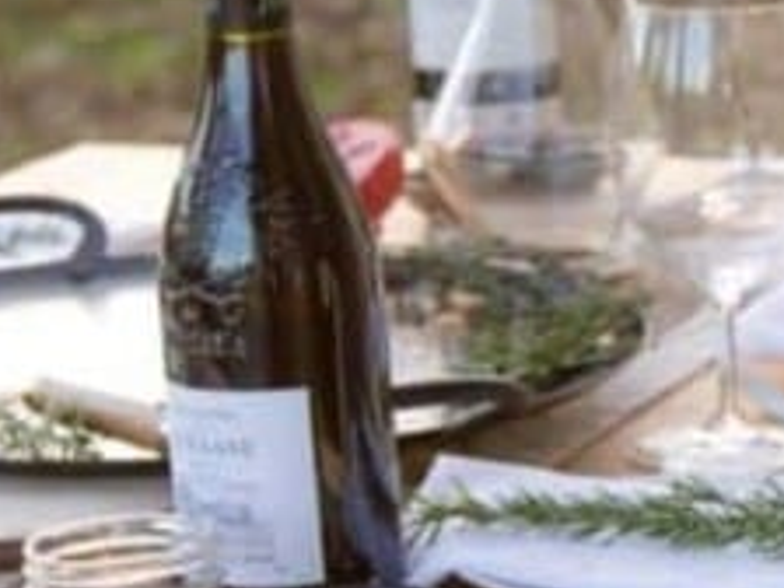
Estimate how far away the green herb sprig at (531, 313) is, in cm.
222.9
